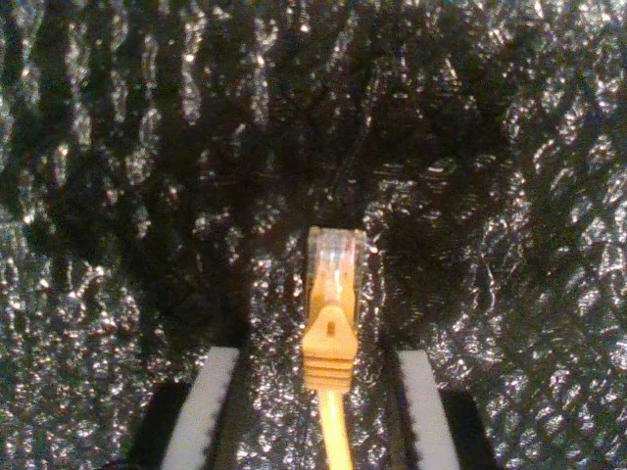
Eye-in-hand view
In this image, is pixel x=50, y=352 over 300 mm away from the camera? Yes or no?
No.
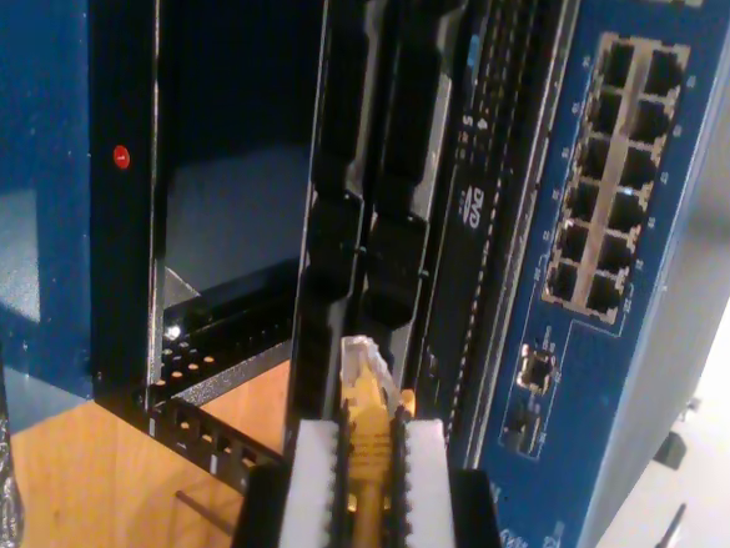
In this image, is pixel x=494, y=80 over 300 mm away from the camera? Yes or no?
No.
